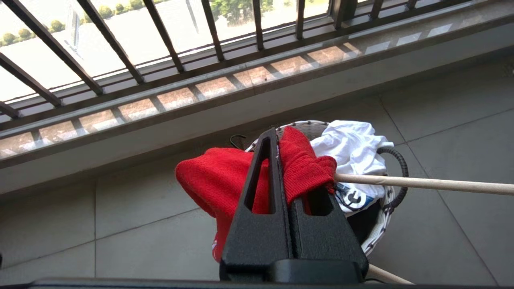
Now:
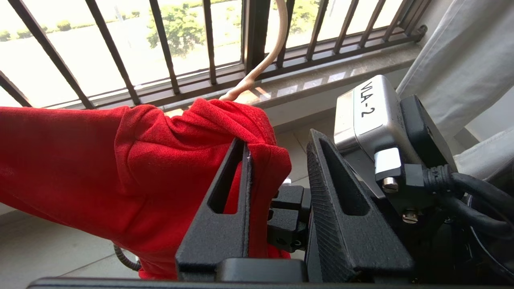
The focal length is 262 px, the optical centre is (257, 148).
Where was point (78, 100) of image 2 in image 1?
[170, 57]
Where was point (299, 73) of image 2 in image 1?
[396, 26]
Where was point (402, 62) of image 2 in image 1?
out of view
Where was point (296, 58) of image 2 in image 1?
[396, 6]
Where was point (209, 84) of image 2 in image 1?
[294, 39]
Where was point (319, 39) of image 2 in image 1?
out of view
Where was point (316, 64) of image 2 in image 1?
[419, 13]
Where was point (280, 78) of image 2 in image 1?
[373, 32]
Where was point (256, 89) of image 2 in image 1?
[344, 45]
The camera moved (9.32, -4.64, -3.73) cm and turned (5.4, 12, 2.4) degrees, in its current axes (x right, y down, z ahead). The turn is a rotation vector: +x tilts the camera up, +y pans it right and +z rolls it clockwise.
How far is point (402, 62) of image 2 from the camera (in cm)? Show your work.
Same point in image 1: out of view, so can't triangulate
Depth by eye ≈ 113.1 cm
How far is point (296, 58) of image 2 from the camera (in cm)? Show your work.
Same point in image 1: (396, 6)
Lens distortion: small
With the camera's turn undone = (396, 6) rotated by (-5.4, -12, -2.4) degrees = (323, 42)
Disparity in x = 323 - 296 = 27 px
Pixels from centre = 323 - 257 = 66 px
Depth = (focal length × move right - pixels from centre × move ahead) / disparity = (262 × 9.32 - 66 × (-3.73)) / 27 = (2441.84 - (-246.18)) / 27 = 2688.02 / 27 = 99.6 cm
